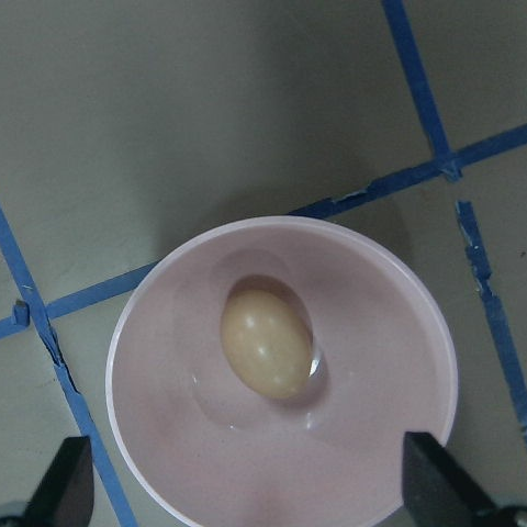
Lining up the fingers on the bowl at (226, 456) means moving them 1 millimeter left and 53 millimeters down.
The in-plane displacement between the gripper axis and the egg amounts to 17 millimeters right and 12 millimeters up.
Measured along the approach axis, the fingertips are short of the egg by 88 millimeters.
